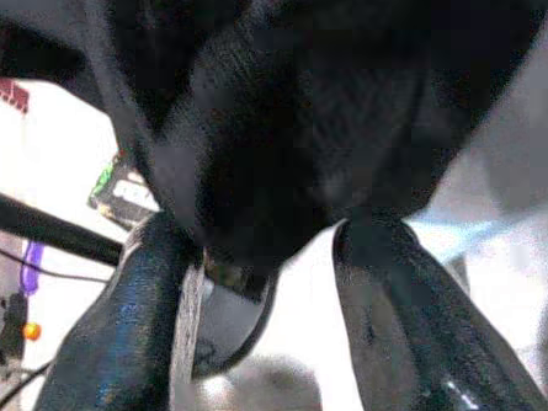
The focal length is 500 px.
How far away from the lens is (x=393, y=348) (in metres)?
0.069

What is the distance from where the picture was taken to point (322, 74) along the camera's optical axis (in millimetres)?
78

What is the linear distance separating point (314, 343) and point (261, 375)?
3.66 inches

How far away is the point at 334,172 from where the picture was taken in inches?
3.55

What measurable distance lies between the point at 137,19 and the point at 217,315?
0.710 meters

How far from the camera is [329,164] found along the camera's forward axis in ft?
0.291

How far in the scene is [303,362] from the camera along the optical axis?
0.706 m

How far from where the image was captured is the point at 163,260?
0.071 metres

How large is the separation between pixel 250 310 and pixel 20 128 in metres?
0.705

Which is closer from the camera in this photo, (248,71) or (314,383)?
(248,71)

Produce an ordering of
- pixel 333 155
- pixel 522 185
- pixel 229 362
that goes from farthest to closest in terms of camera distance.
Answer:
pixel 229 362 → pixel 522 185 → pixel 333 155

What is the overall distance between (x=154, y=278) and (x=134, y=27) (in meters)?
0.035

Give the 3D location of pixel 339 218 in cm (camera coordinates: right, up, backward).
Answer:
(1.2, -0.3, -9.7)

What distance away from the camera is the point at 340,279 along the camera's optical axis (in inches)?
3.75

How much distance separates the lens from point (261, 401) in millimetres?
711

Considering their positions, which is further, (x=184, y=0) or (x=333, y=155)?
(x=333, y=155)

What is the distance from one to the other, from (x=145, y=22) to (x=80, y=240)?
576 millimetres

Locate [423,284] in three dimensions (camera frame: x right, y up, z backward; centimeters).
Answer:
(2.1, -1.1, -7.1)

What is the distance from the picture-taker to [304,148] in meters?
0.084

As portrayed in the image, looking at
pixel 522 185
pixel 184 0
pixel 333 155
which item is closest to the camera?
pixel 184 0

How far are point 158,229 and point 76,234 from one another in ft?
1.837

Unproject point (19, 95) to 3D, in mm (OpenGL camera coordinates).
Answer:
(-578, 250, -1084)

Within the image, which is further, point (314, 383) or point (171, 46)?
point (314, 383)
